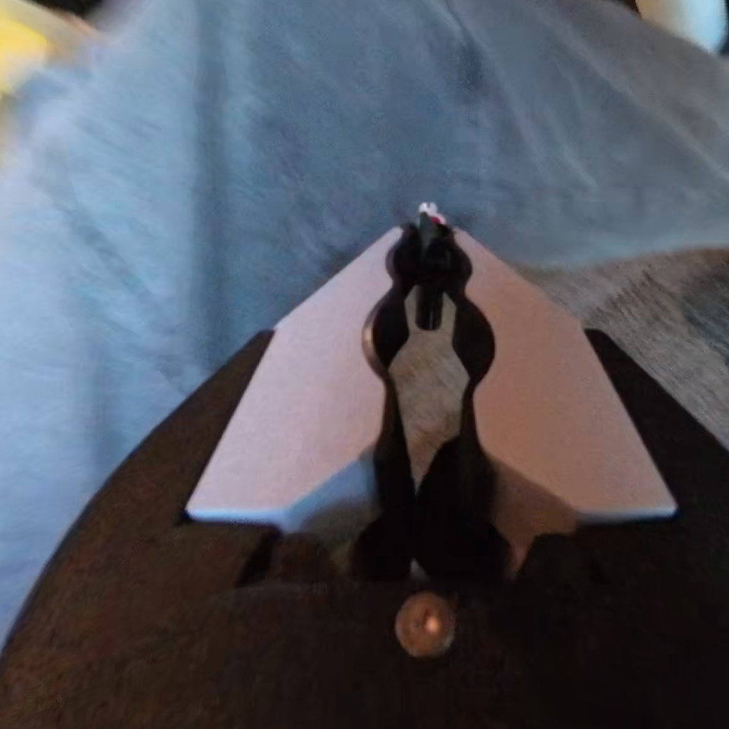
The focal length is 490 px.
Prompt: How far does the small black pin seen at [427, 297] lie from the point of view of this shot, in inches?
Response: About 5.1 in

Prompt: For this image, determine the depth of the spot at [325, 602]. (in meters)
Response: About 0.057 m

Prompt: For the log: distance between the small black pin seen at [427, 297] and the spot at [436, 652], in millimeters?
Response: About 90 mm

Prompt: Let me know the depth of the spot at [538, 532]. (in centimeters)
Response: About 6.8 cm

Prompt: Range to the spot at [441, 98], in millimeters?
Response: About 150 mm

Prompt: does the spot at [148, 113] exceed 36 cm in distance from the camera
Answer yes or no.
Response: No

